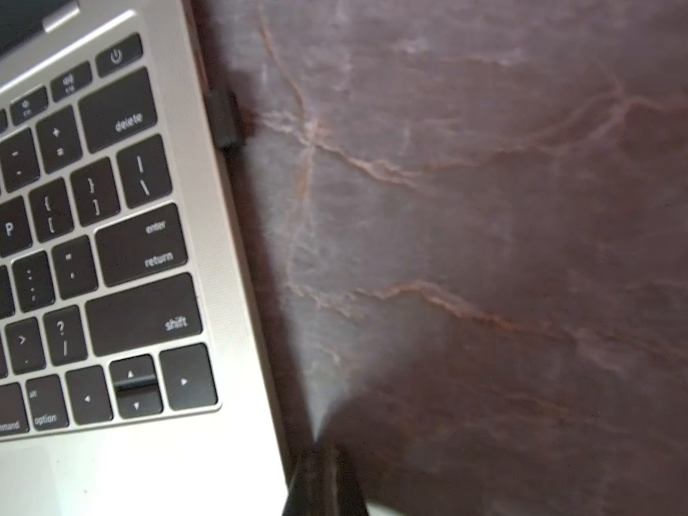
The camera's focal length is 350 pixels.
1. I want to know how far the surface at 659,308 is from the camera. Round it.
Along the camera's viewing axis, the surface at 659,308 is 8 centimeters out.
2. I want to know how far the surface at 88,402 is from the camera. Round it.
Along the camera's viewing axis, the surface at 88,402 is 11 centimeters out.
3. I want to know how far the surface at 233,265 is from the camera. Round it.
Along the camera's viewing axis, the surface at 233,265 is 9 centimeters out.
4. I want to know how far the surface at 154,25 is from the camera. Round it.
Along the camera's viewing axis, the surface at 154,25 is 10 centimeters out.
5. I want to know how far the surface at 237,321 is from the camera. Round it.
Along the camera's viewing axis, the surface at 237,321 is 9 centimeters out.
